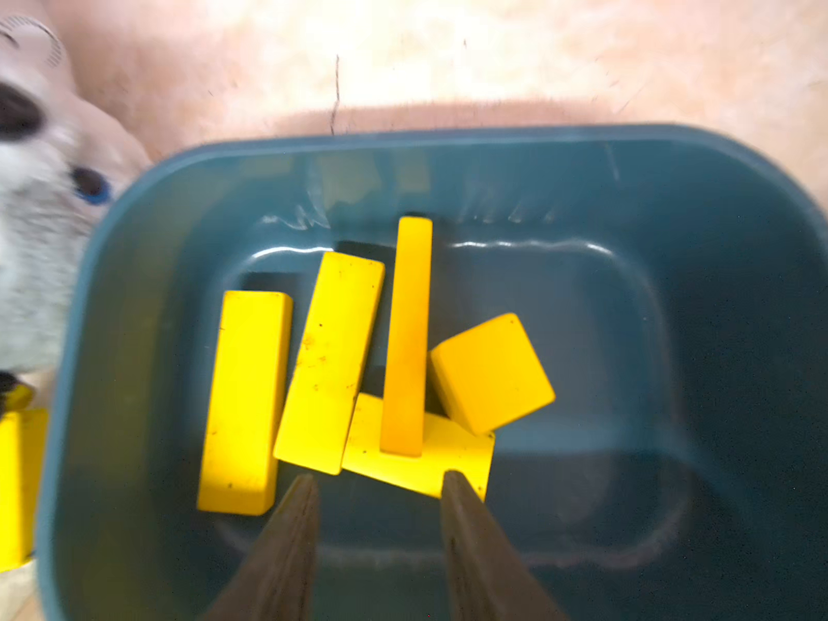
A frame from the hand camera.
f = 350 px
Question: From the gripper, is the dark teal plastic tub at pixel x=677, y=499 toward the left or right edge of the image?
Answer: right

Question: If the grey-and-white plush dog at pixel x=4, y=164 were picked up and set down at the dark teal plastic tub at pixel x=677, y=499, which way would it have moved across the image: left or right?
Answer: right

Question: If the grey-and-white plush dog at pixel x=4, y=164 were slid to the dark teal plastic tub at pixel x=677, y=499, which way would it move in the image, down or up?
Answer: down

